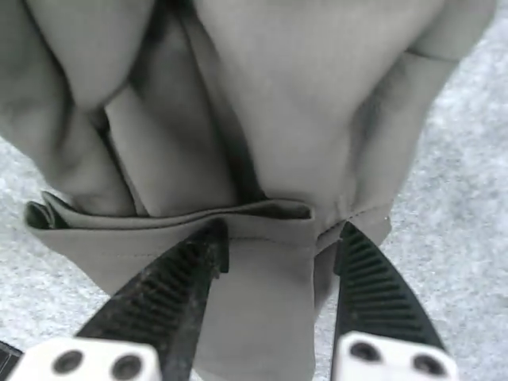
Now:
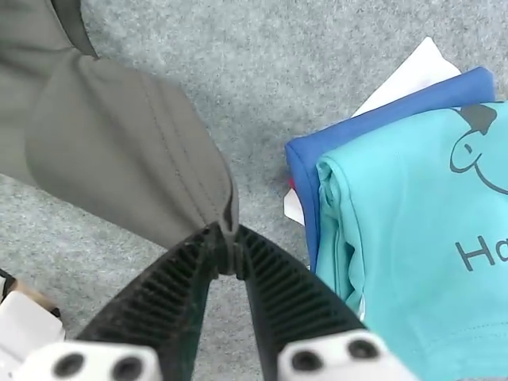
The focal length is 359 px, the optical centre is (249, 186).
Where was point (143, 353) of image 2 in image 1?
on the gripper
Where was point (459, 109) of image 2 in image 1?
out of view
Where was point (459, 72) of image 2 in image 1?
out of view
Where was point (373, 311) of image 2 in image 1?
out of view
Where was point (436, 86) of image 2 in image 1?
out of view
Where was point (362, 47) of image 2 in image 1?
out of view
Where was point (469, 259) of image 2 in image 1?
out of view
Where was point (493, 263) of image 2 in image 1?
out of view
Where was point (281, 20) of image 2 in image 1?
out of view
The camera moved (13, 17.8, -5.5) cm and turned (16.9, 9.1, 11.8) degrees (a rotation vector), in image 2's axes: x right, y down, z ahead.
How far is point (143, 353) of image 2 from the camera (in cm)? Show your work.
In image 1: it moves with the camera, so can't triangulate
Depth by eye: about 7.4 cm
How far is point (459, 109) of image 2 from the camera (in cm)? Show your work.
In image 1: out of view, so can't triangulate
Depth by eye: about 20.9 cm
